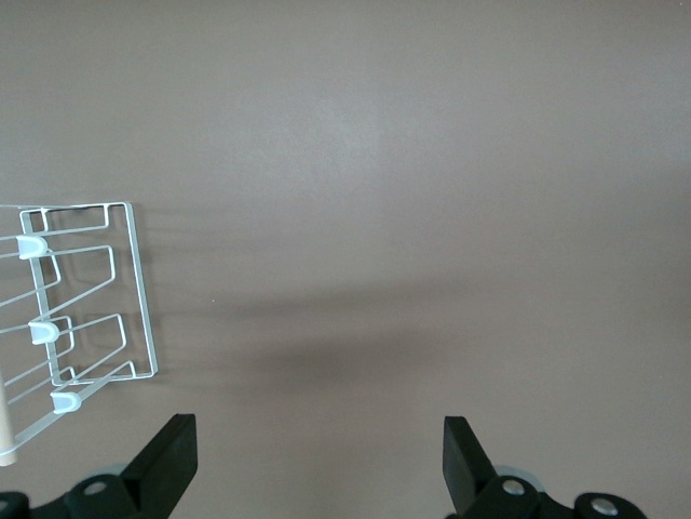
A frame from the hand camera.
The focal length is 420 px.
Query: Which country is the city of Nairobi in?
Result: Kenya
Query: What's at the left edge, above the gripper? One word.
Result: Rack
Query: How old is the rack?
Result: The photo doesn't show how old it is.
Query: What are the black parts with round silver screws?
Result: The gripper's fingers
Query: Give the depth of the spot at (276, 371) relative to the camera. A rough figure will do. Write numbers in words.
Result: Fifty-five centimetres
